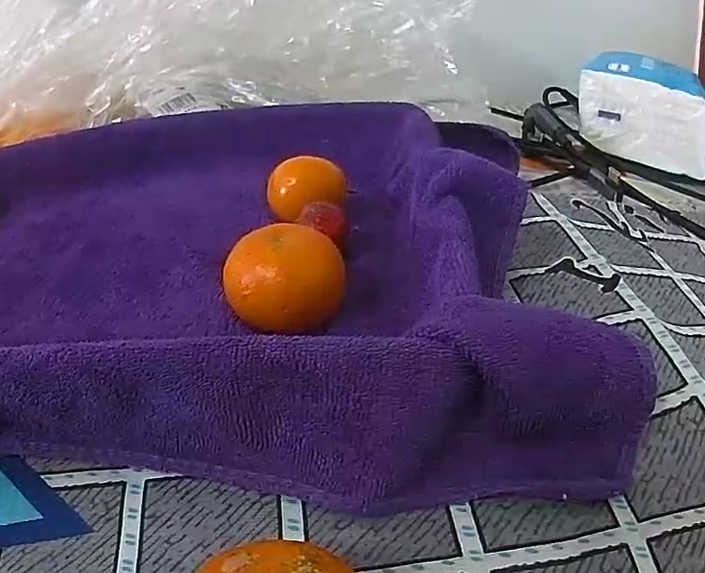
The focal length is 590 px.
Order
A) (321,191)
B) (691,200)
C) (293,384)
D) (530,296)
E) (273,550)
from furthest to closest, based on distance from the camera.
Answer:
(691,200)
(321,191)
(530,296)
(293,384)
(273,550)

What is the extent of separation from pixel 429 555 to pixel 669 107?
32.5cm

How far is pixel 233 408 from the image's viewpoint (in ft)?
0.454

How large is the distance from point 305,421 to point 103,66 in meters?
0.361

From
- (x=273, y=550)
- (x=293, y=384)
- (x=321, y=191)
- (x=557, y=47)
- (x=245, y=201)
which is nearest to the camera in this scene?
(x=273, y=550)

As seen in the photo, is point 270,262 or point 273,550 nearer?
point 273,550

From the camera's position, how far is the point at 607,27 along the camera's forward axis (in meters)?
0.461

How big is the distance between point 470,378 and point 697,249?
0.202m

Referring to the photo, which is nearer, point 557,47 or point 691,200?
point 691,200

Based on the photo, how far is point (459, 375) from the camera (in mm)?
134

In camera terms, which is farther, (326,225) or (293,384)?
(326,225)

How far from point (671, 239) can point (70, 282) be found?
0.280m

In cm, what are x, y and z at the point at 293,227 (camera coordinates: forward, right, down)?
(19.5, -1.9, -2.0)

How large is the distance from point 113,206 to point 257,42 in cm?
16.3

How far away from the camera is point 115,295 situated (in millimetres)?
219

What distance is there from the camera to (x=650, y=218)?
285mm

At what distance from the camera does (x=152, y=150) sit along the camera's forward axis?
31.1 cm

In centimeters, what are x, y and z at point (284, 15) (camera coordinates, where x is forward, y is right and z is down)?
(37.3, -3.9, -18.7)

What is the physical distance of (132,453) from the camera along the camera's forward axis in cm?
14.8

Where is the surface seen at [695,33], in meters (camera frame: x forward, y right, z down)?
(0.464, 0.328, -0.265)

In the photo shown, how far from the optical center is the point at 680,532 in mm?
125

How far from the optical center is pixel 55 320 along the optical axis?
20.8 centimetres

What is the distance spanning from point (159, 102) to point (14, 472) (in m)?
0.257
